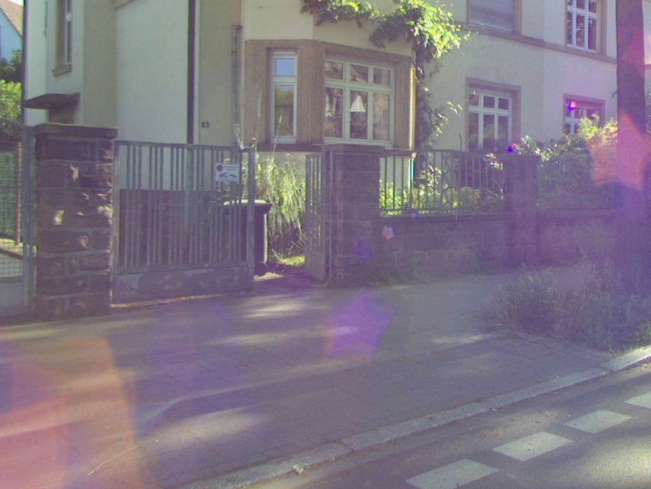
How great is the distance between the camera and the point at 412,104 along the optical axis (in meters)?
15.0

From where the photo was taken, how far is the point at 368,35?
13935 millimetres

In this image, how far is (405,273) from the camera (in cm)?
991

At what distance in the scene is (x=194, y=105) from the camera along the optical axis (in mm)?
13568

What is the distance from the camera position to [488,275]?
1020 cm

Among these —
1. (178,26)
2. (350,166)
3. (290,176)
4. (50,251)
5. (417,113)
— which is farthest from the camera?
(417,113)

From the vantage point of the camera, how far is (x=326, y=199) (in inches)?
372

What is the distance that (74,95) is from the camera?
16788mm

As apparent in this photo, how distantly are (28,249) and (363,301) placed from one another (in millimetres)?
3560

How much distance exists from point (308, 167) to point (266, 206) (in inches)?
78.9

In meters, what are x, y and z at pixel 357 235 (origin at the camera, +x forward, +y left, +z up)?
(9.44, -0.44, 0.12)

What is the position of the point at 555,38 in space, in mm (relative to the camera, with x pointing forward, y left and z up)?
(19045, -6425, 5514)

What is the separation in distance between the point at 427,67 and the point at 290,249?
21.8 ft

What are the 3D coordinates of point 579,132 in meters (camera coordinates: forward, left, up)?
(17.47, -6.48, 2.72)

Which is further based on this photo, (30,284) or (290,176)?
(290,176)

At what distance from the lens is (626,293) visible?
7571 mm

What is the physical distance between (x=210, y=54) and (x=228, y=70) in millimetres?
433

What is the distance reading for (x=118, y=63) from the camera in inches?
662

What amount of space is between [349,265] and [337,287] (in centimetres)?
40

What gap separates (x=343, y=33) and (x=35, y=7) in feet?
42.3

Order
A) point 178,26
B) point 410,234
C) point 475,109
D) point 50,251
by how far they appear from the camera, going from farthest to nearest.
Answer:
1. point 475,109
2. point 178,26
3. point 410,234
4. point 50,251

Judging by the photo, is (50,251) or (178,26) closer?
(50,251)

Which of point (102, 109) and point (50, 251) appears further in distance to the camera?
point (102, 109)
